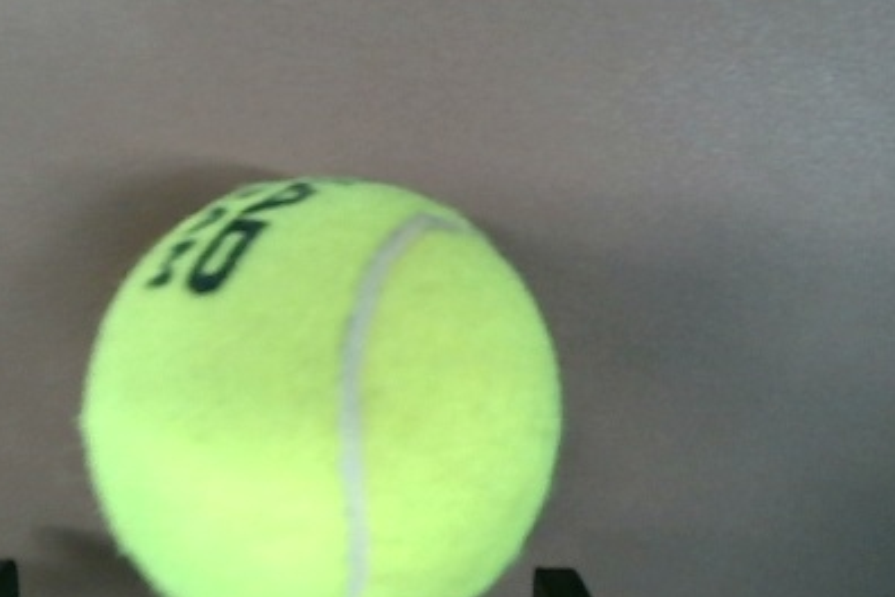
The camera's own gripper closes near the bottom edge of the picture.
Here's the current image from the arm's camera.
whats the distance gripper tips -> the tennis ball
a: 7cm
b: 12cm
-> a
